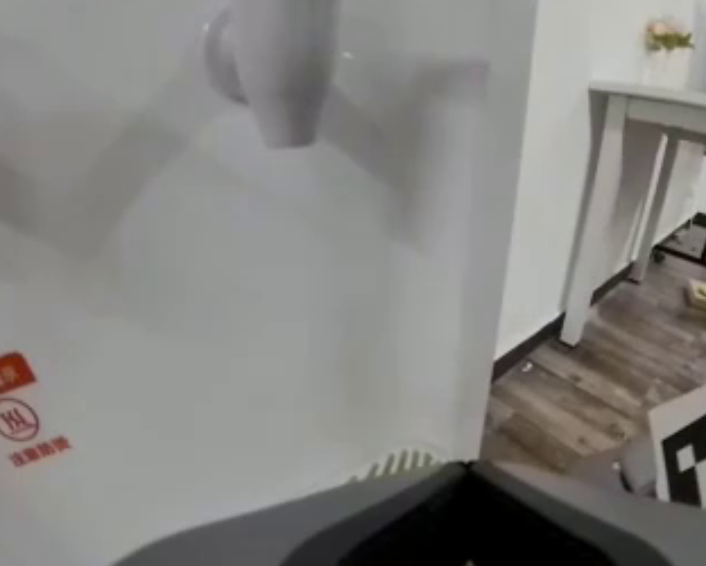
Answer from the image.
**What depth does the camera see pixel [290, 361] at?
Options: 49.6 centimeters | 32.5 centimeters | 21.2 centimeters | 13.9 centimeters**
13.9 centimeters

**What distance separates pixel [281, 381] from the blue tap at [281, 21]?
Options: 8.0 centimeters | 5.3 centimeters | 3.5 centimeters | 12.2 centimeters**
12.2 centimeters

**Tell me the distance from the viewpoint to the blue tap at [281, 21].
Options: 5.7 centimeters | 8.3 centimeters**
5.7 centimeters

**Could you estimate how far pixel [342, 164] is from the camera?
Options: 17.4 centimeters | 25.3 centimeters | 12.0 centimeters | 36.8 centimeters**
12.0 centimeters

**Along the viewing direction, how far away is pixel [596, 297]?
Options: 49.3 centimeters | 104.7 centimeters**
104.7 centimeters

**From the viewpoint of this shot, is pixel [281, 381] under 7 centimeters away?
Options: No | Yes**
No

